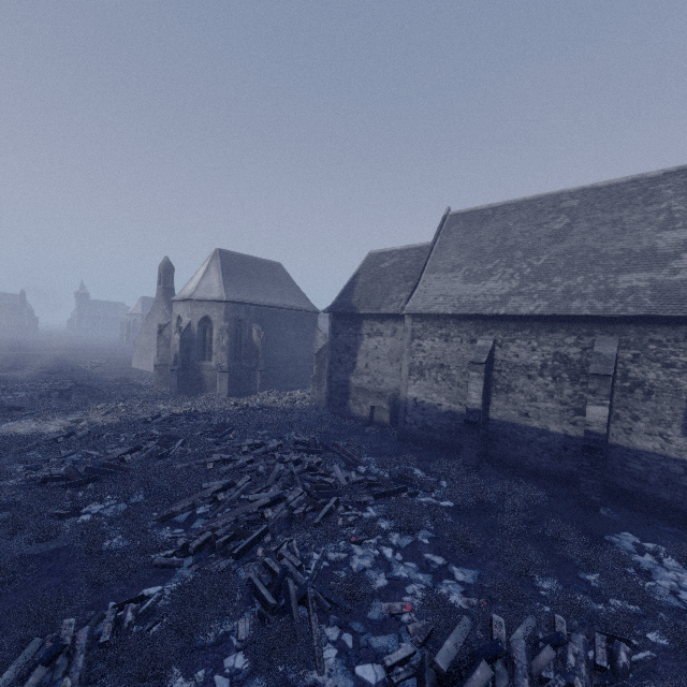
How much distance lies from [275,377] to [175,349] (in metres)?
8.50

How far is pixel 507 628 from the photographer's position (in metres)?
6.34

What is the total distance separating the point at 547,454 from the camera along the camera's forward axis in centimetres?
1390

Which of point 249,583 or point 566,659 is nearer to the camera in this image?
point 566,659

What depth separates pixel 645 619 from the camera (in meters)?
7.09

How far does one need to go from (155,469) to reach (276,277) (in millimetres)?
23012

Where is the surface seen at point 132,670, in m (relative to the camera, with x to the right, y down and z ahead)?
(-3.18, 4.93, 5.18)

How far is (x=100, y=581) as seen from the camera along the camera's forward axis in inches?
286

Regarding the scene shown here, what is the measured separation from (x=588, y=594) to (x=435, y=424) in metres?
9.54

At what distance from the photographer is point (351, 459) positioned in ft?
49.4

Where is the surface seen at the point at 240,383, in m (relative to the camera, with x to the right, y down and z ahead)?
(-8.32, 3.27, 27.89)

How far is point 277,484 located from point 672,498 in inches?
519

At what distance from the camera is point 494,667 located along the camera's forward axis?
5.54 meters

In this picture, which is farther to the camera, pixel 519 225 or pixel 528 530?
pixel 519 225

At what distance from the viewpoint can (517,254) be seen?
16359 millimetres

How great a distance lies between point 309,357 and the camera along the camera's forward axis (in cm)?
3350

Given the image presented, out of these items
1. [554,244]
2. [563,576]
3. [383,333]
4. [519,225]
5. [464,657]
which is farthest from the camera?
[383,333]

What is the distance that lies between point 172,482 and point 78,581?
4.21 m

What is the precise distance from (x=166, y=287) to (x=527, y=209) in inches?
1413

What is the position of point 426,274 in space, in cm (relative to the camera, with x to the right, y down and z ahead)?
(464, -386, 1916)

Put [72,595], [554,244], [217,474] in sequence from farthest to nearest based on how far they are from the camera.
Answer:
[554,244] → [217,474] → [72,595]

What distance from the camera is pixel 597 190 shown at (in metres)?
15.8

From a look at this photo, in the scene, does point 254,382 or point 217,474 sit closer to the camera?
point 217,474
